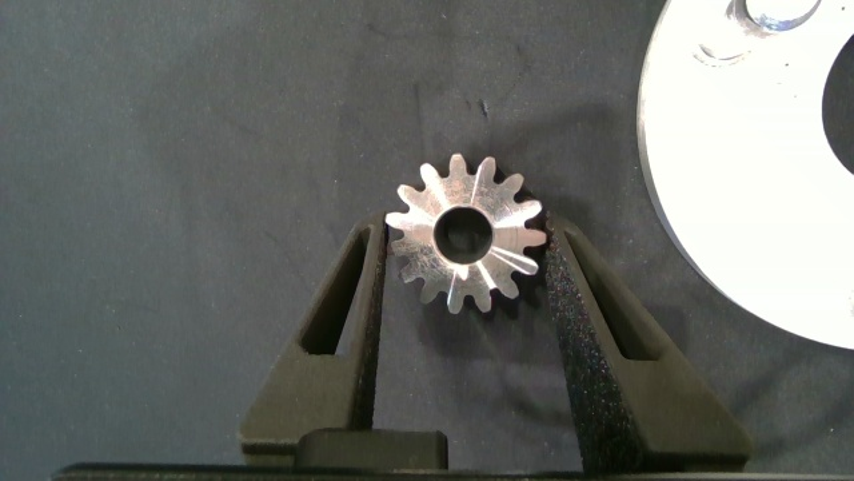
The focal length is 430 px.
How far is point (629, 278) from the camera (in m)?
0.132
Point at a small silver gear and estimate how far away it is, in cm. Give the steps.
Pixel: (501, 254)
Opposite edges: (400, 256), (541, 209)
Size in pixels = sqrt((541 - 400)**2 + (256 - 209)**2) = 149 px
Actual size ~ 4.1 cm
Depth = focal length * actual size / size in pixels = 430 * 4.1 / 149 = 11.8 cm
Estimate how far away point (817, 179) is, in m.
0.116
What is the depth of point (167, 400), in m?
0.162
